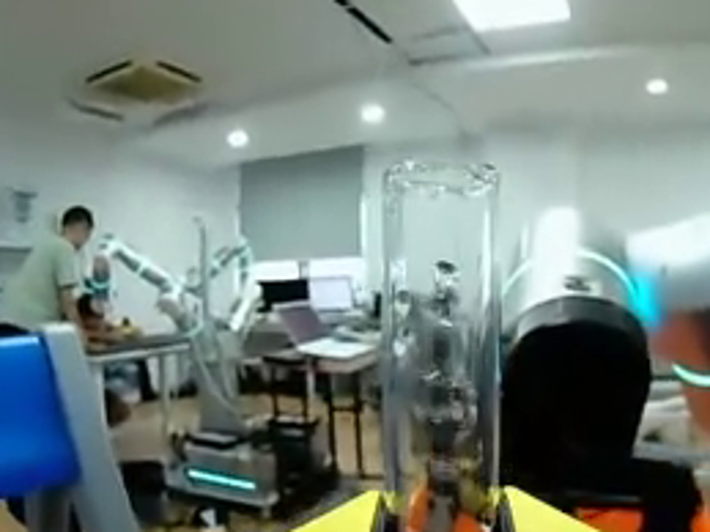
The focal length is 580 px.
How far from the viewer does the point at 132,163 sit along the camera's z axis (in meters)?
5.419

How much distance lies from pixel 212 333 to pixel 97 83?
91.86 inches

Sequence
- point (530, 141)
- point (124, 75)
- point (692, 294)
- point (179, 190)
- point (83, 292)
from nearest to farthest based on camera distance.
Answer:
1. point (692, 294)
2. point (83, 292)
3. point (124, 75)
4. point (530, 141)
5. point (179, 190)

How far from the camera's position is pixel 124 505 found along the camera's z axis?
0.249m

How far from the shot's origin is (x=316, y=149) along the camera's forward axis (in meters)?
6.140

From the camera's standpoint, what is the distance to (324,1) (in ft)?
10.017

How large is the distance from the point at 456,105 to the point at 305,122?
4.447 ft

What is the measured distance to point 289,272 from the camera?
6184 mm

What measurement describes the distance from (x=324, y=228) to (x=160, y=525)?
4.065 meters

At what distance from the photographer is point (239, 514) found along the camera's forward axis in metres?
2.521

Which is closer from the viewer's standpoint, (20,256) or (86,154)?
(20,256)

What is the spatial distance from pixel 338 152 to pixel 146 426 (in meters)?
3.391

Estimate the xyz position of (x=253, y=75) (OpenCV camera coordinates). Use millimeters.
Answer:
(-784, -1413, 4159)

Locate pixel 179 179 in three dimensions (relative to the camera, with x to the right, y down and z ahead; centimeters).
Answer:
(-188.4, -91.3, 598.7)

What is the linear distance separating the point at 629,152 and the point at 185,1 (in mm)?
3910

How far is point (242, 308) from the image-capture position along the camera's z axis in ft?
10.718

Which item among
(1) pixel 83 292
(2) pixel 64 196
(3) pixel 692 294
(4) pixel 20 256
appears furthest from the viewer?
(2) pixel 64 196

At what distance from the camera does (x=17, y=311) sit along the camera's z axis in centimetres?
244.4

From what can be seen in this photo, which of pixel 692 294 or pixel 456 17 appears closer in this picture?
pixel 692 294

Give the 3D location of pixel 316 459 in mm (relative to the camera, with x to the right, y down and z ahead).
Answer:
(-213, 987, 2879)

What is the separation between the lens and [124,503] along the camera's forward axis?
9.87 inches

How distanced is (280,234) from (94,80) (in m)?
2.840

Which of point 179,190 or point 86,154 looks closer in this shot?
point 86,154
